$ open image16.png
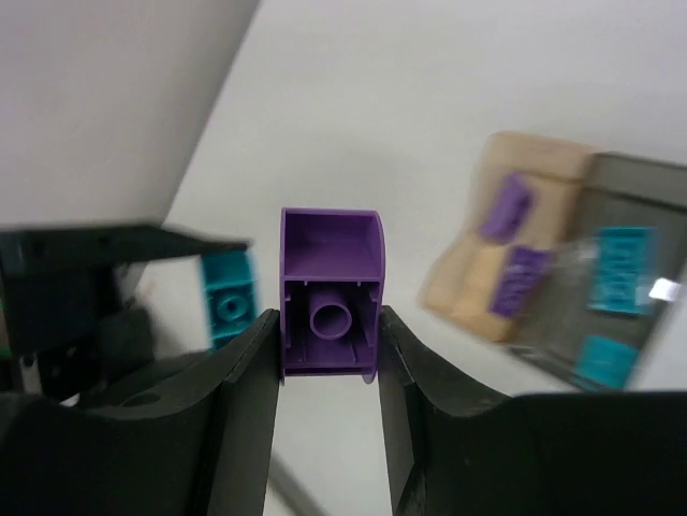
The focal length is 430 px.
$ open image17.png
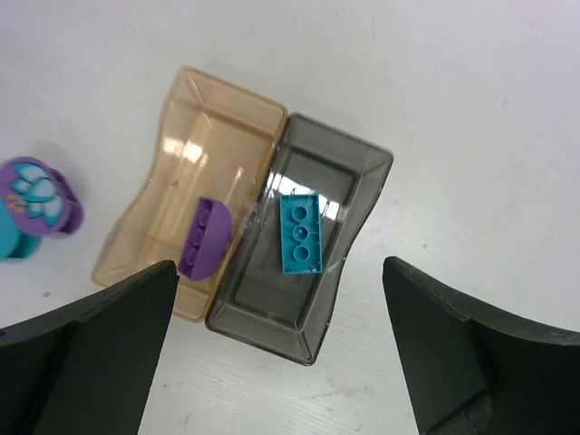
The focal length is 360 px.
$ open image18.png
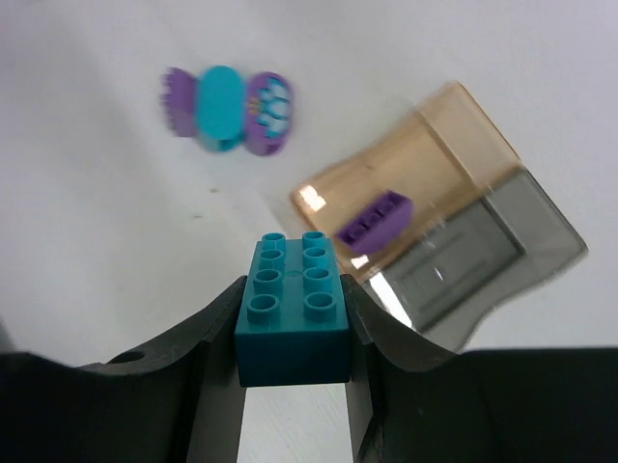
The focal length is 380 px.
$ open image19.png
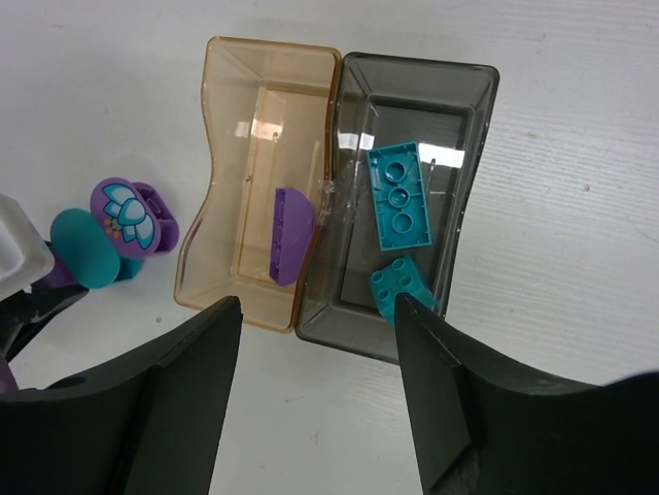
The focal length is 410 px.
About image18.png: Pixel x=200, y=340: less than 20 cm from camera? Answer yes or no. Yes.
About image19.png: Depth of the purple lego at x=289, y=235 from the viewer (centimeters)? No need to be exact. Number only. 26
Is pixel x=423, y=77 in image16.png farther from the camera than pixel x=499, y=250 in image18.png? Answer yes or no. Yes.
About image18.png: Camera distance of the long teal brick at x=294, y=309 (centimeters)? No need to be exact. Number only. 11
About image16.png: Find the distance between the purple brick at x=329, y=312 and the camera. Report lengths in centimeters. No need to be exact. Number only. 14
